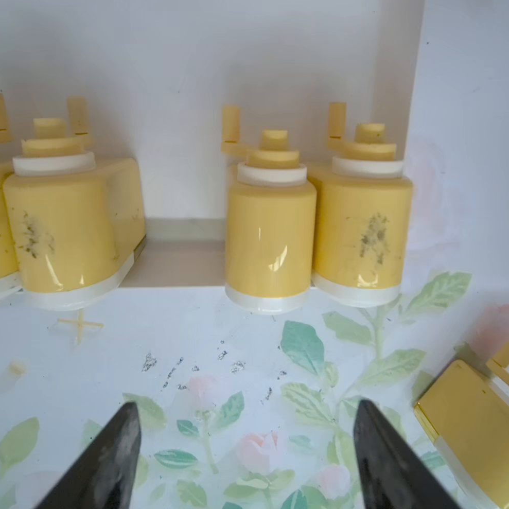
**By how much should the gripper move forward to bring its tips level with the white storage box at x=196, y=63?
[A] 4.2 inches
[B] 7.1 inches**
B

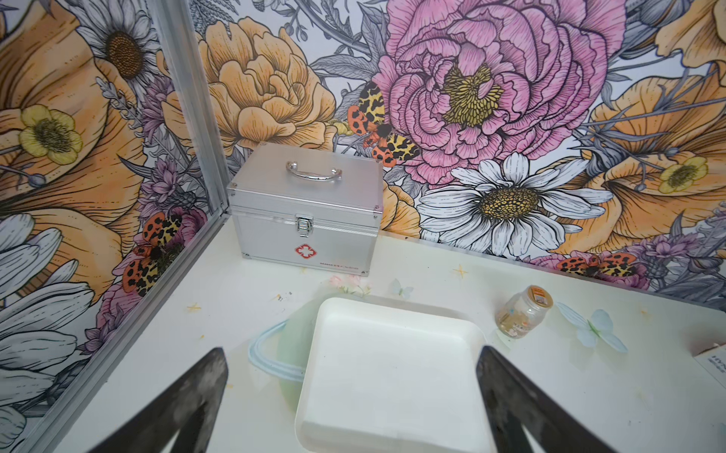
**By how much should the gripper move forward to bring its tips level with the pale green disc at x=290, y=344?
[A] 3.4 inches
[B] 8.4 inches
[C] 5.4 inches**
B

